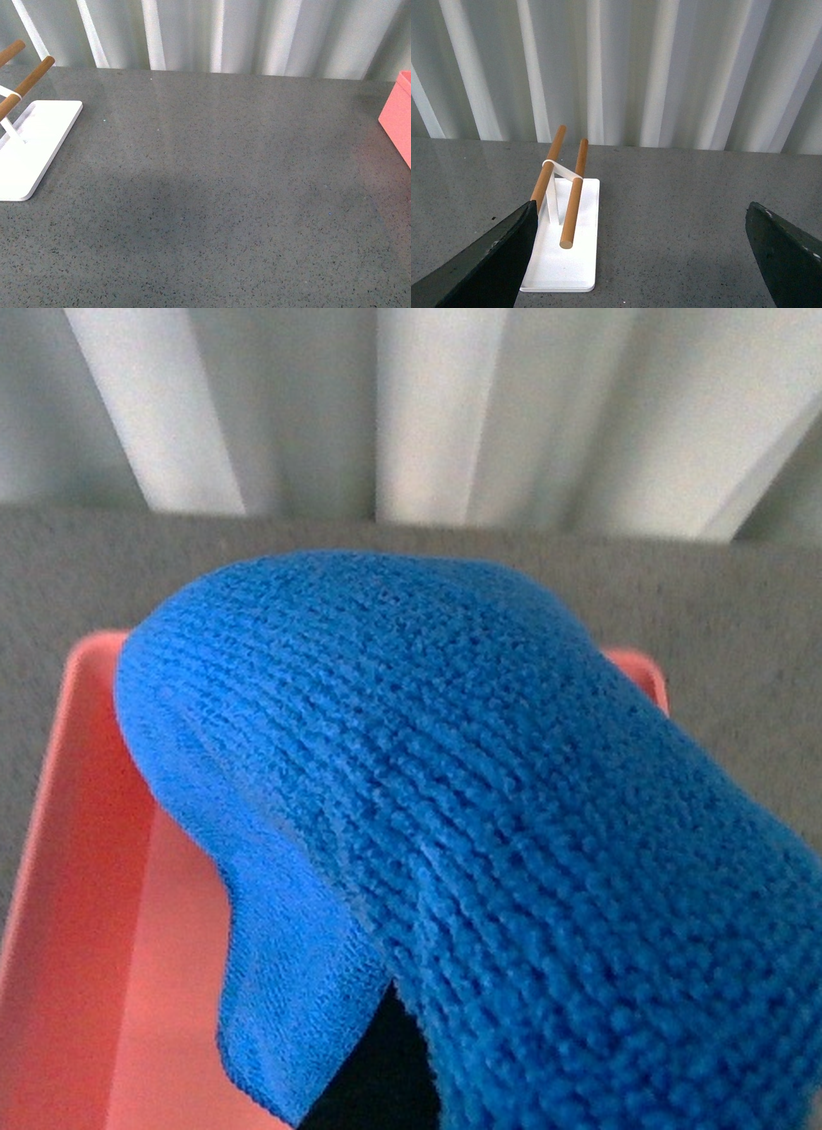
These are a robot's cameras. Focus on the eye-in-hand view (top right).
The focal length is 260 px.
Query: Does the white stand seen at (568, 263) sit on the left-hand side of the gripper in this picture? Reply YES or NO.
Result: YES.
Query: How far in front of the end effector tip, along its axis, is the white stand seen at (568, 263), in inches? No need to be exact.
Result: Approx. 7 in.
